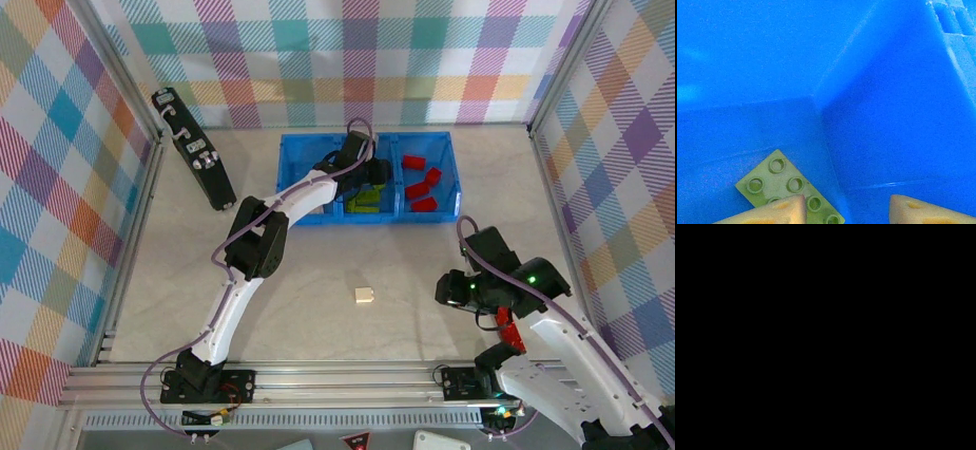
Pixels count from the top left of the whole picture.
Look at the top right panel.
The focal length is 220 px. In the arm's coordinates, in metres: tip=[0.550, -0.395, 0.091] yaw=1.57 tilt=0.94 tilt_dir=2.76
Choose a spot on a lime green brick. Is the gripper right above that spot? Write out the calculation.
Lime green brick: pixel (778, 182)
Going straight down, the gripper lands at: (813, 209)
Offset right in the image: about -0.022 m
Offset up in the image: about 0.015 m
Image right, in the arm's axes = (cos(yaw), sin(yaw)) = (cos(1.57), sin(1.57)) = (0.001, 1.000)
Image up, in the arm's axes = (-sin(yaw), cos(yaw)) = (-1.000, 0.001)
Move = offset right * image right + offset up * image up = -0.022 * (0.001, 1.000) + 0.015 * (-1.000, 0.001) = (-0.015, -0.022) m
Goal = tip + move = (0.550, -0.395) + (-0.015, -0.022) = (0.535, -0.417) m
Distance to move = sqrt((-0.015)^2 + (-0.022)^2) = 0.027 m
Lined up (within 0.02 m)? 0.027 >= 0.02, so no
